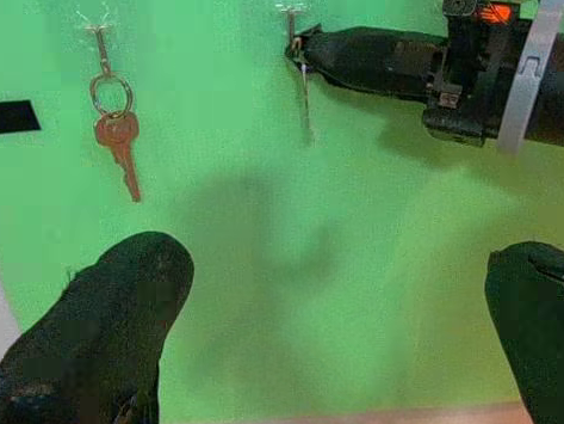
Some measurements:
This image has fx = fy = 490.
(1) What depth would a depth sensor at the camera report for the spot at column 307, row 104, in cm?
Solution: 27.8
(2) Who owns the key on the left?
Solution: I can't tell who owns it from the photo.
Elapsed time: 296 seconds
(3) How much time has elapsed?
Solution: The elapsed time is 296 seconds.
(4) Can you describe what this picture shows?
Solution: A key on a ring hangs from a hook on a green surface, while a black robotic-looking arm reaches a second hook and two dark fingers show at the lower edges.
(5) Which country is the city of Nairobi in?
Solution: Nairobi is in Kenya.
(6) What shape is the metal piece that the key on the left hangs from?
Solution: It is a round ring.
